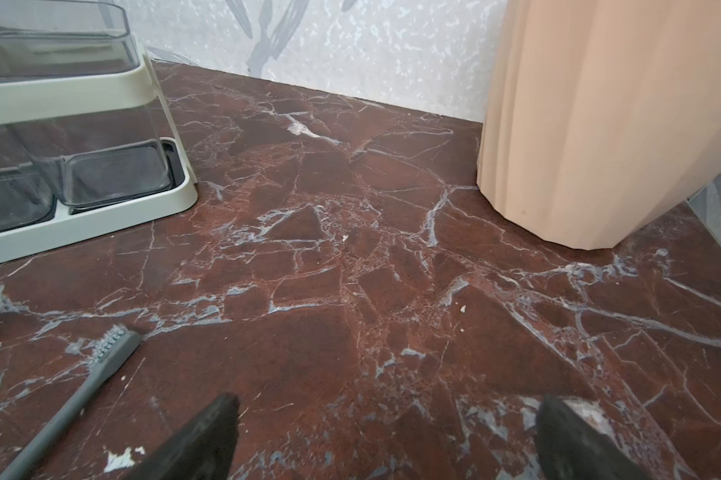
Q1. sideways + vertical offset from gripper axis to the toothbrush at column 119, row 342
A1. 0.144 metres to the left / 0.033 metres down

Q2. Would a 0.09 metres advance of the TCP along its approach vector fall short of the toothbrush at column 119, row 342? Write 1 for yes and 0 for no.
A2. 0

